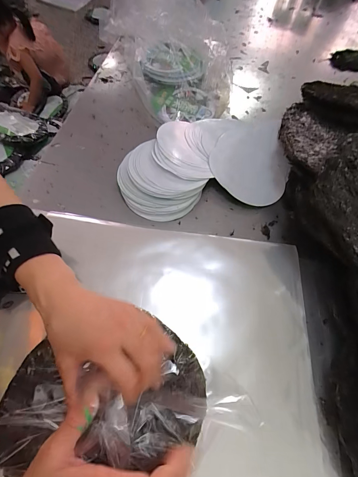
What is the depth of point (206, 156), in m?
0.466
